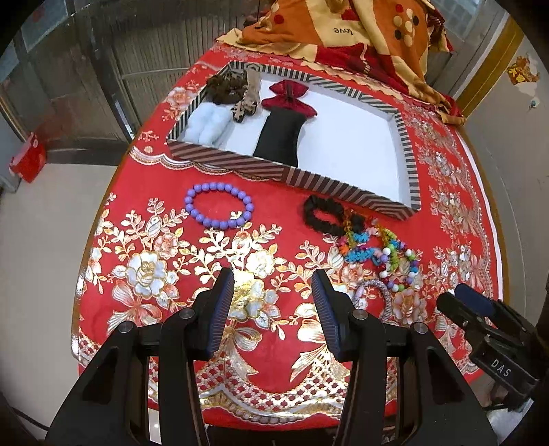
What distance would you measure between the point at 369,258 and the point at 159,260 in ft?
0.757

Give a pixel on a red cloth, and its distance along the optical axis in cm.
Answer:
(144, 191), 22.5 cm

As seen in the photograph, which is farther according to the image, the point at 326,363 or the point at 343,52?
the point at 343,52

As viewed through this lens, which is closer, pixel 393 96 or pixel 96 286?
pixel 96 286

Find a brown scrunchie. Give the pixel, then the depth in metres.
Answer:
(225, 87), 0.269 metres

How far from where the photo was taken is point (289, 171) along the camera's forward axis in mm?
223

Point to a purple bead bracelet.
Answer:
(219, 209)

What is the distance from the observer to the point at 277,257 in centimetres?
21.8

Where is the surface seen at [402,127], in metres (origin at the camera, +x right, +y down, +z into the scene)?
(0.229, -0.170, 0.290)

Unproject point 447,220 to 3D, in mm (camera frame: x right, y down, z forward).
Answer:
(306, -8, 275)

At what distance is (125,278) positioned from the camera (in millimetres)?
187

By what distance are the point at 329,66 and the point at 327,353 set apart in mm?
563

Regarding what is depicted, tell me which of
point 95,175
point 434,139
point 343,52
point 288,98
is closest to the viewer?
point 288,98

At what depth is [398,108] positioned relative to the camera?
1.248 ft

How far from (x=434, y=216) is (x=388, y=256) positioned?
0.480ft

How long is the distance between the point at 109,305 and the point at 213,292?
0.594ft

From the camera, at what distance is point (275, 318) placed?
0.642 ft

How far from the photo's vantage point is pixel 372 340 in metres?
0.062

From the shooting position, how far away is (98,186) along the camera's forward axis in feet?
3.459

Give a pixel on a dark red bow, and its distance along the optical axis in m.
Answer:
[288, 97], 0.288 m

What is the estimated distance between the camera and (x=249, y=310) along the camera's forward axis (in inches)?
7.71

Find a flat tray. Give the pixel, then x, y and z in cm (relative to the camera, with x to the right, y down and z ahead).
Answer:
[406,161], at (21.0, -9.9, 27.2)
